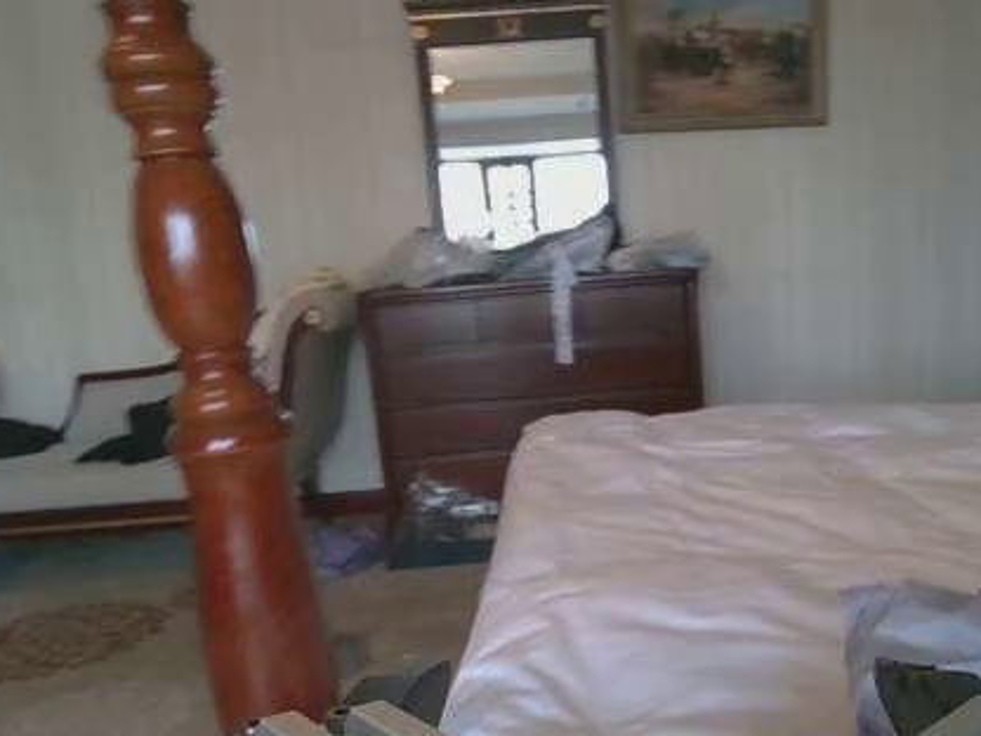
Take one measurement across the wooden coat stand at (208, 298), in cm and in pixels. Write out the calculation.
True span ≈ 6.9 cm
Edge pixels: (154, 309), (254, 290)
Span in pixels = √((254 - 154)² + (309 - 290)²) = 102 px
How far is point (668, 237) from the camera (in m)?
3.35
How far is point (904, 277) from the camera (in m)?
3.78
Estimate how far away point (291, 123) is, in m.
3.50
